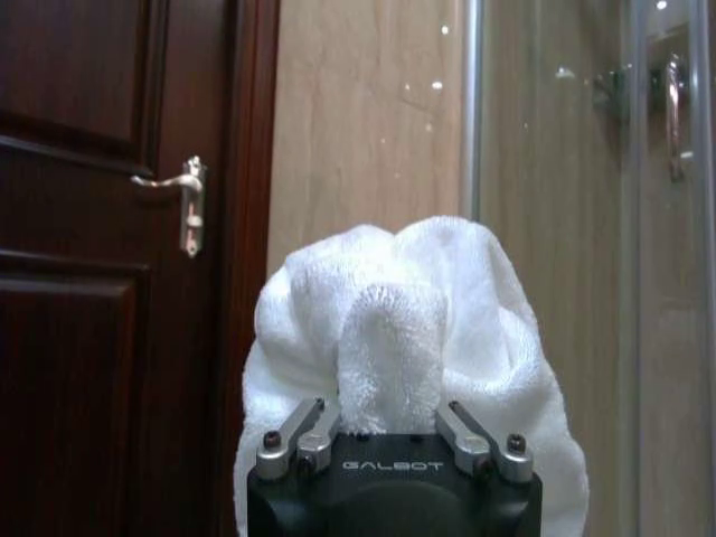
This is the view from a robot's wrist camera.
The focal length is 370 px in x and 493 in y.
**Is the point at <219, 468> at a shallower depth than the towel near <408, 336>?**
no

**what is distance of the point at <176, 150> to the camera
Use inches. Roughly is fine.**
Estimated at 28 in.

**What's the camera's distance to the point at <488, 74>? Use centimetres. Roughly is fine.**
Depth: 97 cm.

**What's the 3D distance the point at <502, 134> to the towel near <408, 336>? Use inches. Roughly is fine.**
roughly 35 in

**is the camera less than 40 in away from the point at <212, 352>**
yes

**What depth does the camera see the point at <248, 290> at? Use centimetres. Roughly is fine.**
67 cm.

